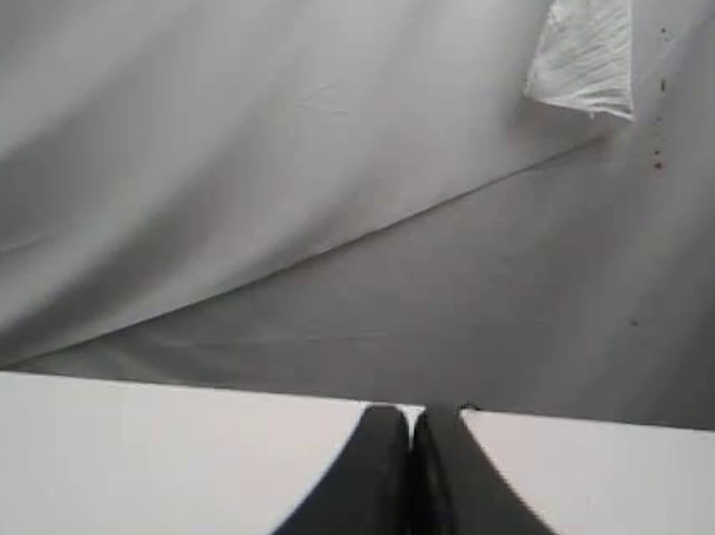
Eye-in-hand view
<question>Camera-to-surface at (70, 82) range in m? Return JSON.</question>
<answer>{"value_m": 1.24}</answer>
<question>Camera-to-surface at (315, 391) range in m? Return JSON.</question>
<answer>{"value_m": 1.36}</answer>
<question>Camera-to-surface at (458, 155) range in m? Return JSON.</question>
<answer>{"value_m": 1.18}</answer>
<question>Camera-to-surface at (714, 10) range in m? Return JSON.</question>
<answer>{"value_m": 1.06}</answer>
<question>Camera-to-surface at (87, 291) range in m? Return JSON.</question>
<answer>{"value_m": 1.36}</answer>
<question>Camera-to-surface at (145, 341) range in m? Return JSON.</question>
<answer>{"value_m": 1.40}</answer>
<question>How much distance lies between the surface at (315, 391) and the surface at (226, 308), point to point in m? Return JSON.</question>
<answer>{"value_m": 0.20}</answer>
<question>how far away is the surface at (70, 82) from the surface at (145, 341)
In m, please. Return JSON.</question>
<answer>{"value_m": 0.43}</answer>
